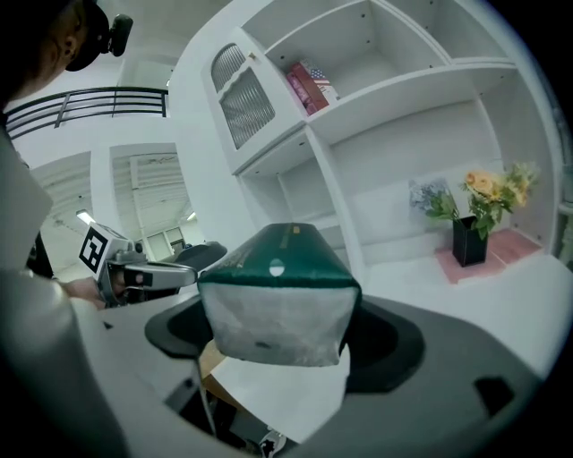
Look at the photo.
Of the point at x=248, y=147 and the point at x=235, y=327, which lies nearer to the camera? The point at x=235, y=327 sits closer.
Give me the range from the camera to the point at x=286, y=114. Roughly 0.280m from the viewpoint.
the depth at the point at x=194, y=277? The depth is 0.171m.
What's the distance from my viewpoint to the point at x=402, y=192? Its depth is about 0.386m.
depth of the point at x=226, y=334 It's roughly 0.081m from the lens.
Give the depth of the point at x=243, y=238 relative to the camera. It's roughly 0.967m from the lens.
